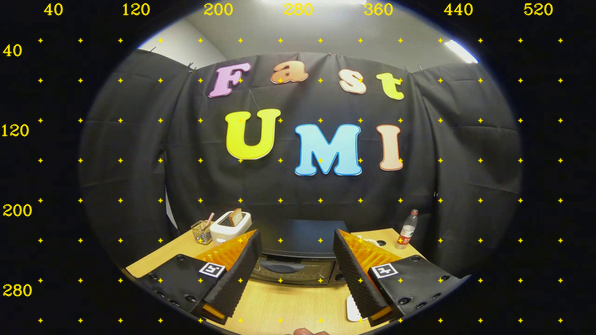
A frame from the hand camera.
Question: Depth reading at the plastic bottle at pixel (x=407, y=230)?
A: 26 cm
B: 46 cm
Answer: B

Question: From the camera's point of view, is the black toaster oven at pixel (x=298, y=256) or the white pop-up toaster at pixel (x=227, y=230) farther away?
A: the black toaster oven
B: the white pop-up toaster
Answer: B

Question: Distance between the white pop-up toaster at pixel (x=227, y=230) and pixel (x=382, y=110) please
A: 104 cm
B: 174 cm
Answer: A

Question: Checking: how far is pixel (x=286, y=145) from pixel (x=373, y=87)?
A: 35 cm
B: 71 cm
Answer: B

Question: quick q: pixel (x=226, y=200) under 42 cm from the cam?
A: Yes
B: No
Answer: B

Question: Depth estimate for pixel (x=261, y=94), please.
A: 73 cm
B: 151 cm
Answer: A

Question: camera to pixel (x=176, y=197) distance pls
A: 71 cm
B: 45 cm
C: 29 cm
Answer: A

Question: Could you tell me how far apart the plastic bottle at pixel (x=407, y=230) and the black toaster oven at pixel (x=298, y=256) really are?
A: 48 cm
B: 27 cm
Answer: A

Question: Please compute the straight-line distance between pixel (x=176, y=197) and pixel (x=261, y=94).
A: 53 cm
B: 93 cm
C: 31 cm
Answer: B

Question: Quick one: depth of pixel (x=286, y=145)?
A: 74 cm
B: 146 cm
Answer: A

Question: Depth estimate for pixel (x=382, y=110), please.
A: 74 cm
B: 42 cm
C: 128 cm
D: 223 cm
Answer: A

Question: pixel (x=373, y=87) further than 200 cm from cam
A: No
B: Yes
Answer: A

